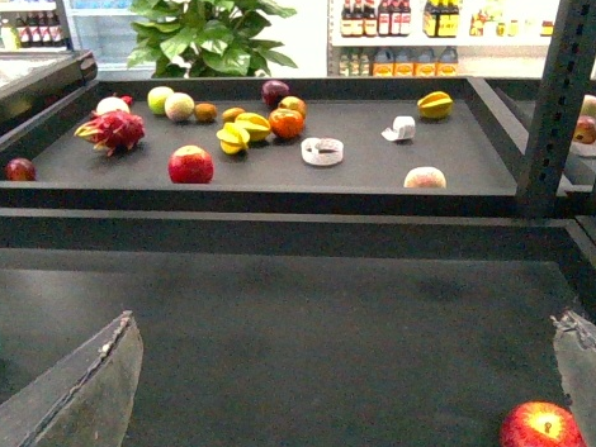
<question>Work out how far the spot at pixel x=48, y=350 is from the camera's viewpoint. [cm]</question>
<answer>About 68.5 cm</answer>
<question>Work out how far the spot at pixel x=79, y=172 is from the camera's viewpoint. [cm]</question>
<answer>About 116.9 cm</answer>
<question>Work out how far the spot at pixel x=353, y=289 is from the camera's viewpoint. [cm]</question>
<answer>About 78.2 cm</answer>
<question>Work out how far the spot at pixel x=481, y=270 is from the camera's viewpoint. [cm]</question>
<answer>About 81.0 cm</answer>
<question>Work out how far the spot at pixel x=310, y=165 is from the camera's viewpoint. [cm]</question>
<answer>About 117.8 cm</answer>
